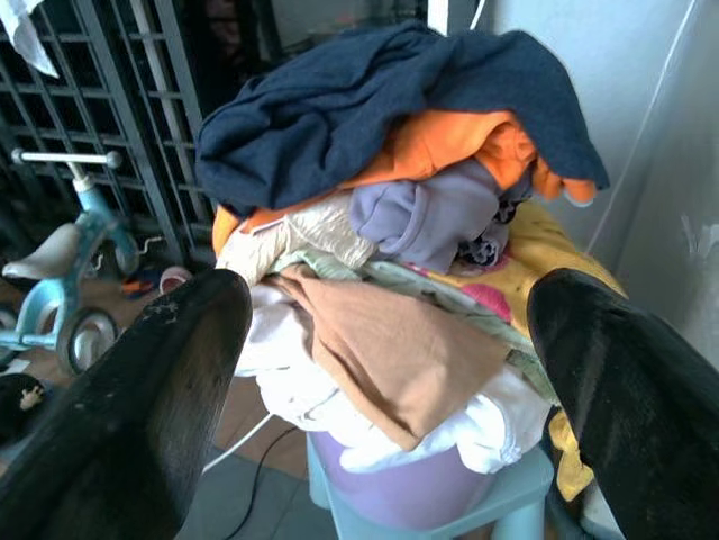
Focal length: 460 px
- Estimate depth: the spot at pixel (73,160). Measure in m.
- 1.142 metres, roughly.
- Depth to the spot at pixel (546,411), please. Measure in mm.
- 348 millimetres or so.
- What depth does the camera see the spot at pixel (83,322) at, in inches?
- Around 41.4 inches.
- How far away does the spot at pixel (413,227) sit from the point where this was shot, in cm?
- Close to 32.3 centimetres.
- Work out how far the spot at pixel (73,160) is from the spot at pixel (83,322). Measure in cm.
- approx 41.5 centimetres
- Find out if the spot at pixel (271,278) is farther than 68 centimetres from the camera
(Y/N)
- N.
